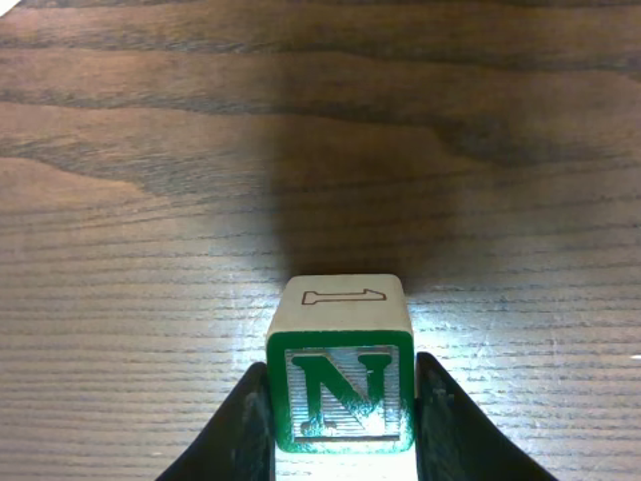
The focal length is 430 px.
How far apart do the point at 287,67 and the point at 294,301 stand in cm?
5.7

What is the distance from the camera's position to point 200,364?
0.131 meters

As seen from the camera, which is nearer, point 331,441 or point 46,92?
point 331,441

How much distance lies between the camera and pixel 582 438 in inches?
4.66

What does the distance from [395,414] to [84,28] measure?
0.395 ft

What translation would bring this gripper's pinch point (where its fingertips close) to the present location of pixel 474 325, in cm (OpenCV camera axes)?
(3.9, -1.2, 2.0)

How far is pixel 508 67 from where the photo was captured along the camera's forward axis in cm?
9.9

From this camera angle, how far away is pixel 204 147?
0.114m

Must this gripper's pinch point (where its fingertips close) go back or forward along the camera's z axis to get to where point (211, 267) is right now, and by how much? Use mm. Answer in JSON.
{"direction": "forward", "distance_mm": 27}

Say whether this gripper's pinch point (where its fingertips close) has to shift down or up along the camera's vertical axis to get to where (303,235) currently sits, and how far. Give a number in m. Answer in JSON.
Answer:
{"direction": "up", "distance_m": 0.036}

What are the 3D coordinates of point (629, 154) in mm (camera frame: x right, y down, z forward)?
(73, -20, 99)

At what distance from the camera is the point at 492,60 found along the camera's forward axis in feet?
0.325

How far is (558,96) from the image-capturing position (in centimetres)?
9.9

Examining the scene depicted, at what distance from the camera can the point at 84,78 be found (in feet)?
0.375

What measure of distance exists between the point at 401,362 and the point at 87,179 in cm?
9.7

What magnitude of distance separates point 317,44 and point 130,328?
96 millimetres

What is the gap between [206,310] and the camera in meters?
0.126

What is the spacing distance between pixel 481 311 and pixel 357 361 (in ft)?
0.140

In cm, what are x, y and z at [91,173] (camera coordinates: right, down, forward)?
(-6.3, -1.9, 12.1)

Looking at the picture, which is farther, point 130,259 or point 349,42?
point 130,259

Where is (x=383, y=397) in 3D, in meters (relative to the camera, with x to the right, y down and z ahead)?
(0.013, 0.033, 0.091)

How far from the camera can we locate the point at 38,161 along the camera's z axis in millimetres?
122

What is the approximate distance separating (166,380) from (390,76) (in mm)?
108

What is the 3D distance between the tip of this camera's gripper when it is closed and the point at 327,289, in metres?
0.027

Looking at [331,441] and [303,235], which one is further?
[303,235]
